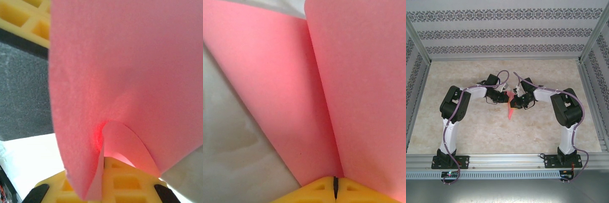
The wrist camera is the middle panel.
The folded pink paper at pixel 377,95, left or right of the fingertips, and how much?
0.6 inches to the right.
